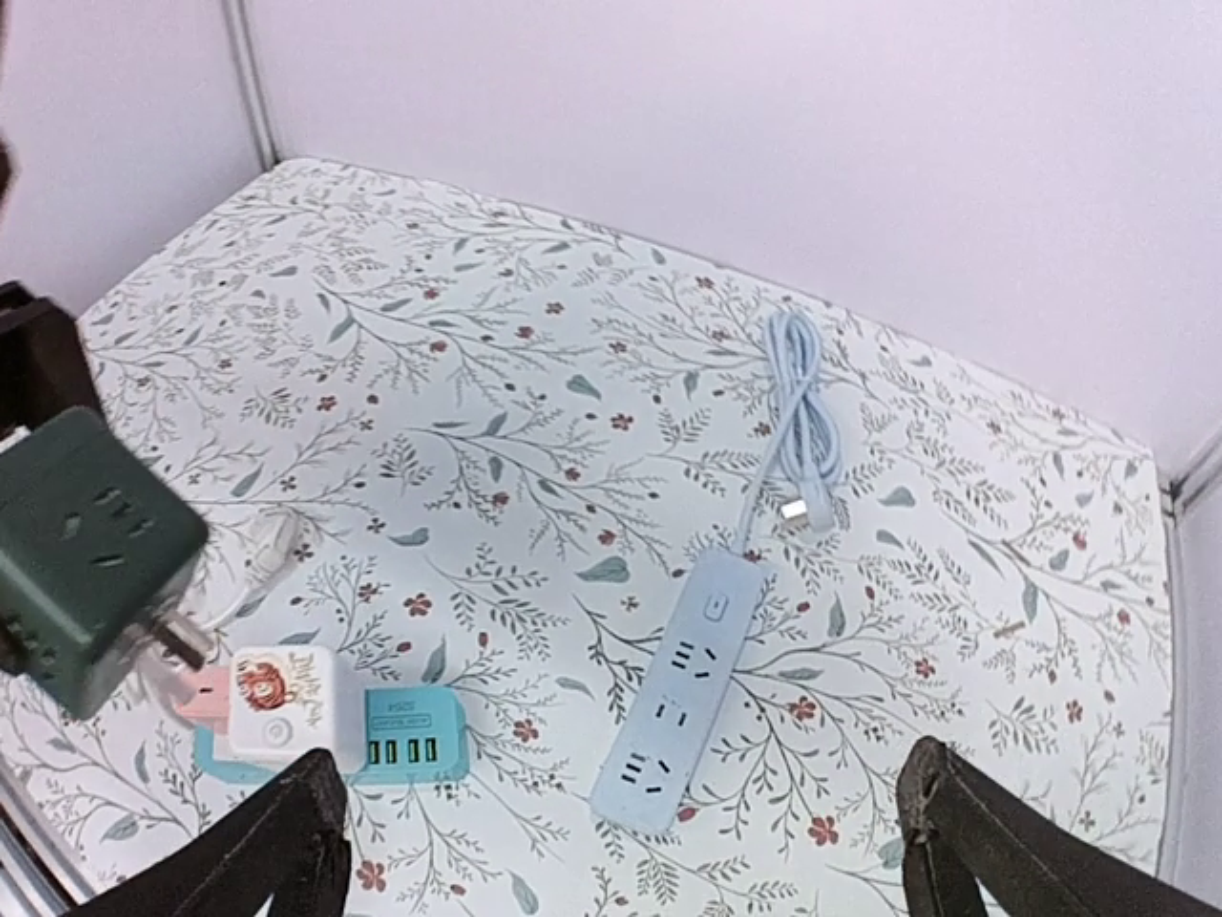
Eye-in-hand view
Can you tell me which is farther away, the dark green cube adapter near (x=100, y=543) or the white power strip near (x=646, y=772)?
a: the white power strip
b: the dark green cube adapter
a
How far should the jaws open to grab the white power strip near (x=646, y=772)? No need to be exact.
0.04 m
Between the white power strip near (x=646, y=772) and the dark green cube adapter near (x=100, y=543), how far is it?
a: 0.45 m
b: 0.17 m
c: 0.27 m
c
